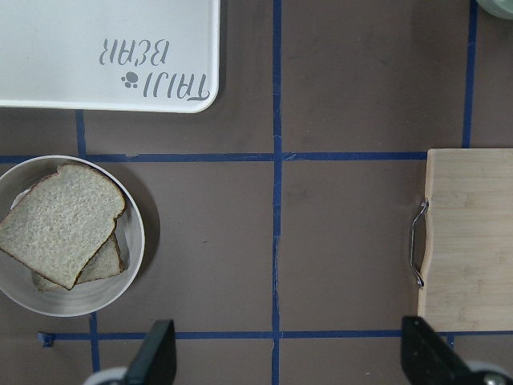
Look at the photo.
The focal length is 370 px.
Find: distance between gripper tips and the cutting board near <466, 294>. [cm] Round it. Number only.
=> 42
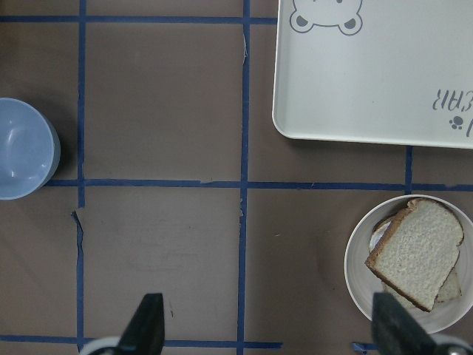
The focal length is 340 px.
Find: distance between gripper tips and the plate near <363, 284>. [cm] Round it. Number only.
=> 39
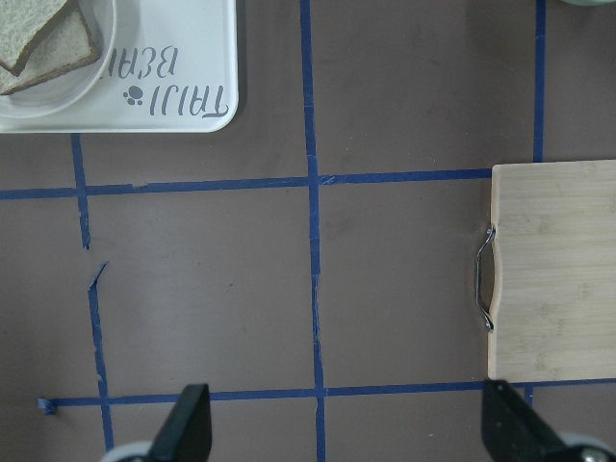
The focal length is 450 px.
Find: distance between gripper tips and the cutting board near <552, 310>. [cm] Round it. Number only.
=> 40
